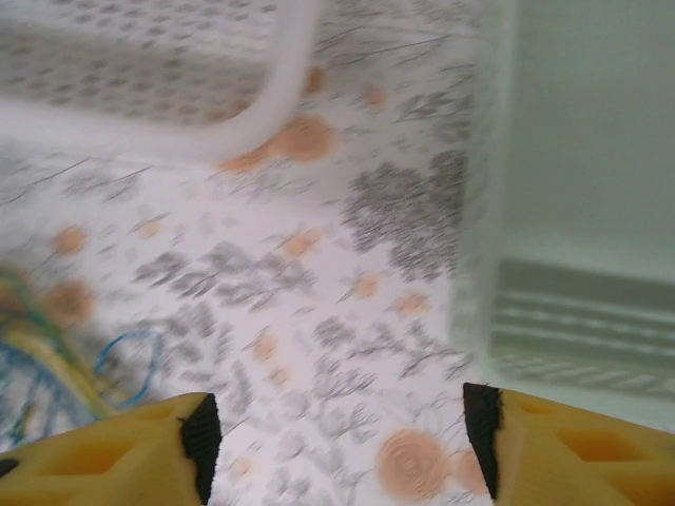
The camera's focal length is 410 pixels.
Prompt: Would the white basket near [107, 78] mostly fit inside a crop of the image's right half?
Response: no

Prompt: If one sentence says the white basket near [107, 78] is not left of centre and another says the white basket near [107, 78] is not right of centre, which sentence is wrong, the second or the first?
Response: the first

